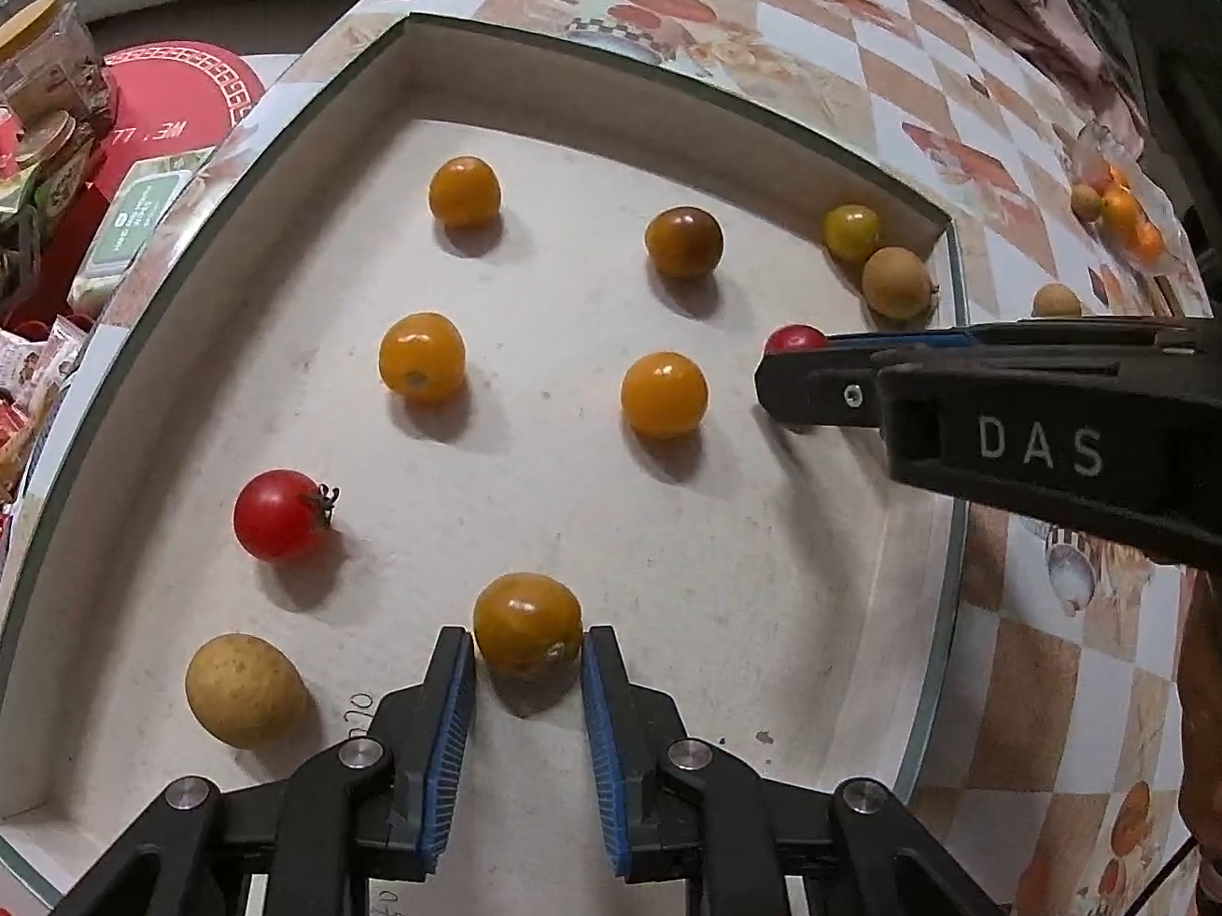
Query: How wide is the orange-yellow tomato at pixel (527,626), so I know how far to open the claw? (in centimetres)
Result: Just about 2.3 centimetres.
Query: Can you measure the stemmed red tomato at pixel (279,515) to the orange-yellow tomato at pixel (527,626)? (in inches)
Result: 2.3 inches
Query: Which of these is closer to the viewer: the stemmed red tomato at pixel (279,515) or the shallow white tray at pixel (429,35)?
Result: The stemmed red tomato is in front.
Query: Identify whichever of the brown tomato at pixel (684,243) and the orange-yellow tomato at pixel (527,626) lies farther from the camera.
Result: The brown tomato, by depth.
